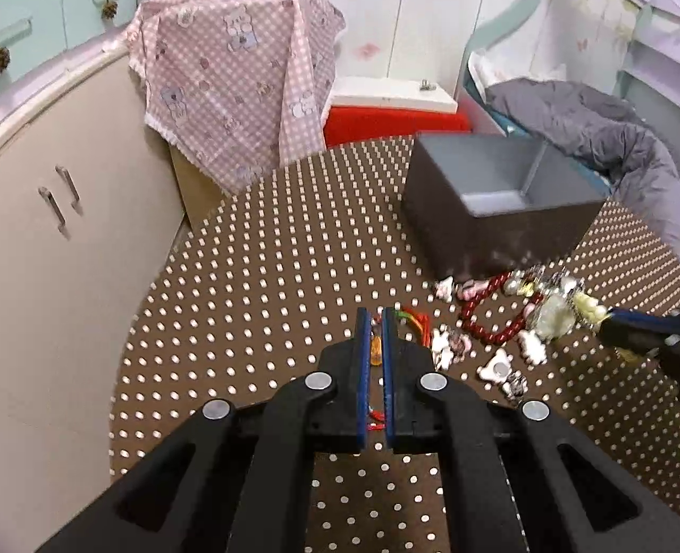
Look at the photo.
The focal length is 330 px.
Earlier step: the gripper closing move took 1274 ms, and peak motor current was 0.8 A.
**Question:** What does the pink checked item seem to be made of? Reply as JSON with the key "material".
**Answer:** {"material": "fabric"}

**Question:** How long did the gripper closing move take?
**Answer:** 1274 ms

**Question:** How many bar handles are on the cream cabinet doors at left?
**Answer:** There are two bar handles.

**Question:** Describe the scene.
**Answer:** A black gripper reaches over a table with a brown, white-dotted cover, where beaded jewellery and small charms lie beside an open dark box. Behind the table are a pink checked cloth, something red with a white top, and a bed with grey bedding. Pale cabinets stand on the left.

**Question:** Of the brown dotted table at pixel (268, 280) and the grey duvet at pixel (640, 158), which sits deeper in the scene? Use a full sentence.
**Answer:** Between the brown dotted table at pixel (268, 280) and the grey duvet at pixel (640, 158), the one lying at greater depth is the grey duvet.

